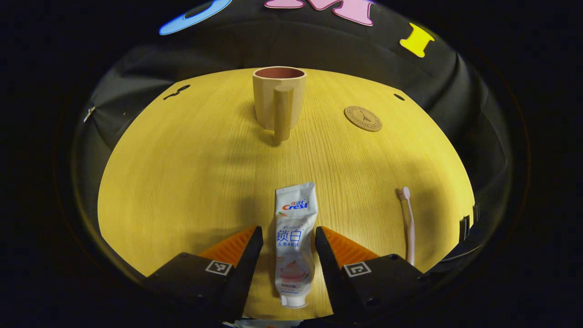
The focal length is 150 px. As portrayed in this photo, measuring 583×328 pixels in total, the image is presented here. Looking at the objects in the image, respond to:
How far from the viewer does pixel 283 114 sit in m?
0.175

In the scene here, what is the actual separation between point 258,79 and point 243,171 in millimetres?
155

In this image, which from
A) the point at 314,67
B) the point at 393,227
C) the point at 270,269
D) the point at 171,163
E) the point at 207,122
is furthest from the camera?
the point at 314,67

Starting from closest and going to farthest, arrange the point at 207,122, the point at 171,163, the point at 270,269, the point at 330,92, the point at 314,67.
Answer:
the point at 270,269 < the point at 171,163 < the point at 207,122 < the point at 330,92 < the point at 314,67

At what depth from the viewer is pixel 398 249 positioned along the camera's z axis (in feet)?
0.467

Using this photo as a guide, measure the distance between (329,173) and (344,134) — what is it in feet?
0.365

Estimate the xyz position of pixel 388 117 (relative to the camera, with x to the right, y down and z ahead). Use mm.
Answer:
(286, -165, 332)

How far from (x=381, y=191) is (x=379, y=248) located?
0.107 metres

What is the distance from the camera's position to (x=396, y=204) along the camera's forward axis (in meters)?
0.188

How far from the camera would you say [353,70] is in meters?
0.444

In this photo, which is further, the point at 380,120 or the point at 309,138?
the point at 380,120

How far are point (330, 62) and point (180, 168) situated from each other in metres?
0.625

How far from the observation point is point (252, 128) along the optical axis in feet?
0.871

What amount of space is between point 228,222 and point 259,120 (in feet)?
0.660

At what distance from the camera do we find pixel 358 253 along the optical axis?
0.274 ft

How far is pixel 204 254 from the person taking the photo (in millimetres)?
74

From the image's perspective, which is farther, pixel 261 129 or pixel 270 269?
pixel 261 129

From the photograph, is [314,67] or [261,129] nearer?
[261,129]

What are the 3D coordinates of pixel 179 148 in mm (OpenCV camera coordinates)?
(-227, -43, 234)

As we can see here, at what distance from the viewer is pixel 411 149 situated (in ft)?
0.898

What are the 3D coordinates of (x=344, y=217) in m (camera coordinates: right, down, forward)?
(0.074, 0.079, 0.181)

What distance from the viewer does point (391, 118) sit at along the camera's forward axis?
0.331m

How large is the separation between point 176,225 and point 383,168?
37.0cm
